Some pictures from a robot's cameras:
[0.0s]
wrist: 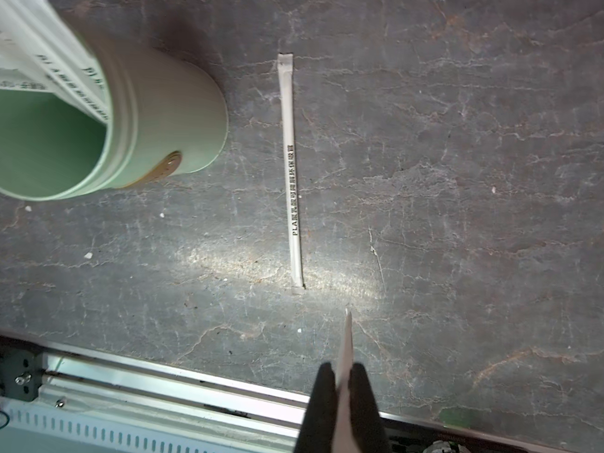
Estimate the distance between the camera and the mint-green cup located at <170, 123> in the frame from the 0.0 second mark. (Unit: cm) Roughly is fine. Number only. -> 24
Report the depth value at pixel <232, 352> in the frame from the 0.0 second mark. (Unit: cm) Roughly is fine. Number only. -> 40
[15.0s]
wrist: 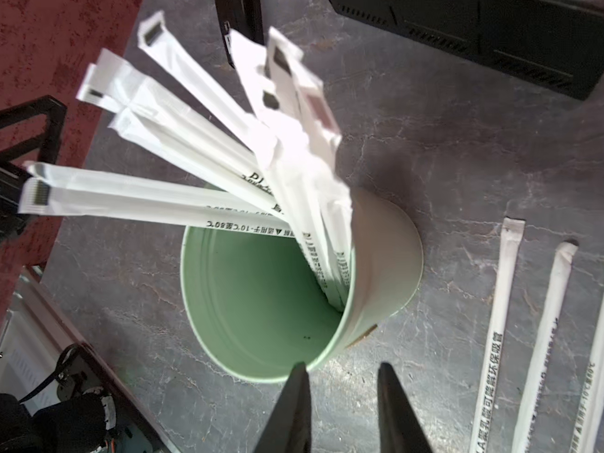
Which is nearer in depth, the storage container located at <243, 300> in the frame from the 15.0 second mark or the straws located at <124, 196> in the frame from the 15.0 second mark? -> straws
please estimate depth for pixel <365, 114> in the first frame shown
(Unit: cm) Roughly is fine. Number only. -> 30
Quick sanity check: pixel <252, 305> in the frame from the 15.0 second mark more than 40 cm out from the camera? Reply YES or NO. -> NO.
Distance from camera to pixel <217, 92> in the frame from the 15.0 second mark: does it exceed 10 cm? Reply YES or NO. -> YES.
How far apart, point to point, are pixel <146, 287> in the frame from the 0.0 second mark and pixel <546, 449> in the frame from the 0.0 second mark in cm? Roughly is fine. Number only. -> 52
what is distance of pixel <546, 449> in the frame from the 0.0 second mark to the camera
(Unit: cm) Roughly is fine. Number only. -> 36
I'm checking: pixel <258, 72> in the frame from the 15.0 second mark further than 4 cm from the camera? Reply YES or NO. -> YES.
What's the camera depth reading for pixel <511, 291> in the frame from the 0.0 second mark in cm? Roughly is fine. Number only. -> 32
